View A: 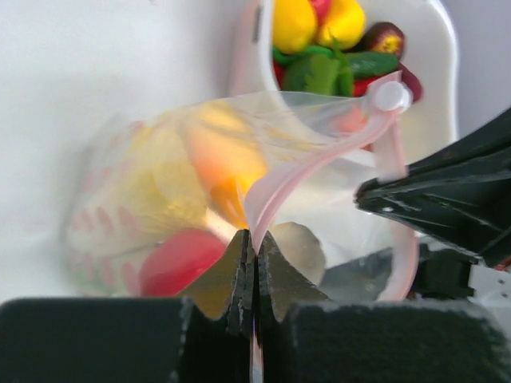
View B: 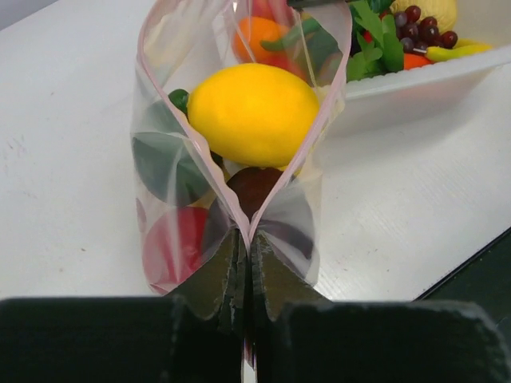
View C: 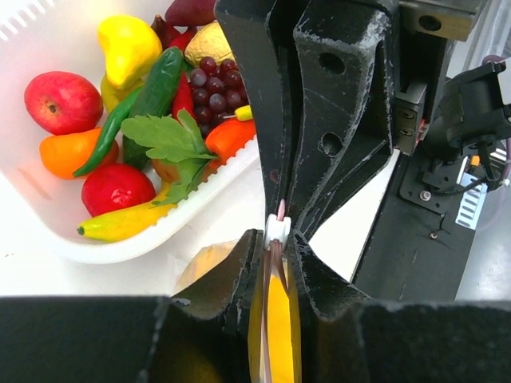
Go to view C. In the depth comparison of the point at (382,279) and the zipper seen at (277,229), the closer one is the zipper seen at (277,229).
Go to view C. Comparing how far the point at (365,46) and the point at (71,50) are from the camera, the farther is the point at (71,50).
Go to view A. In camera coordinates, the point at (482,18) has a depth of 657 millimeters.
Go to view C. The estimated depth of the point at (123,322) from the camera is 33 millimeters.
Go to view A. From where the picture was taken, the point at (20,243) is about 359 millimeters away.
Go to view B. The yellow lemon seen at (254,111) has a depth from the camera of 197 millimeters.
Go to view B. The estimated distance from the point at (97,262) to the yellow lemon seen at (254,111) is 345 millimeters.
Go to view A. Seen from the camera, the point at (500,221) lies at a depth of 186 millimeters.
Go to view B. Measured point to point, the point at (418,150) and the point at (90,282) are 454 millimeters apart.
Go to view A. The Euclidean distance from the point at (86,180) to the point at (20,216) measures 75 millimeters.
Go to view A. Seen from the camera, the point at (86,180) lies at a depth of 384 millimeters.
